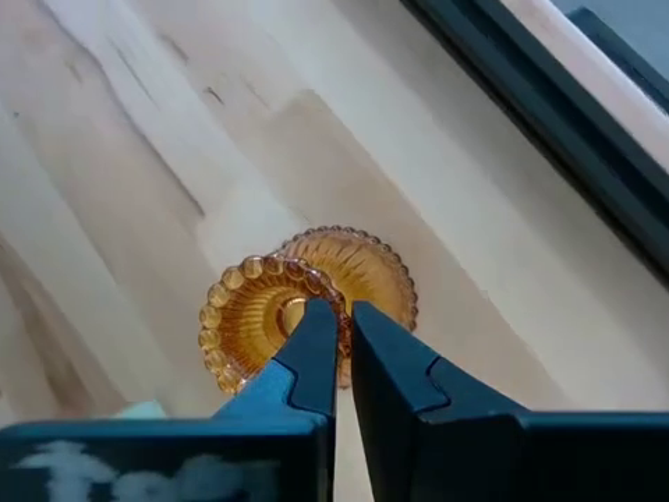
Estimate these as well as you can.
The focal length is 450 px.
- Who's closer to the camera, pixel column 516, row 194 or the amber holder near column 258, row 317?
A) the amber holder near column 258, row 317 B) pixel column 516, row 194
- A)
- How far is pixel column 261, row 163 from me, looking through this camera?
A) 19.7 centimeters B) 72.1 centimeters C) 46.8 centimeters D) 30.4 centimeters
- A)
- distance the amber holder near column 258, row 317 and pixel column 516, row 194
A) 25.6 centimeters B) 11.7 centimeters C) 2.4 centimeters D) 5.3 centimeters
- B)
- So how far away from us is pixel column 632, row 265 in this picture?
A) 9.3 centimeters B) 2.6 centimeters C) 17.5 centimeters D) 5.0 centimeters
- C)
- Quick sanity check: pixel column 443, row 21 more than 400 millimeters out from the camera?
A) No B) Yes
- A)
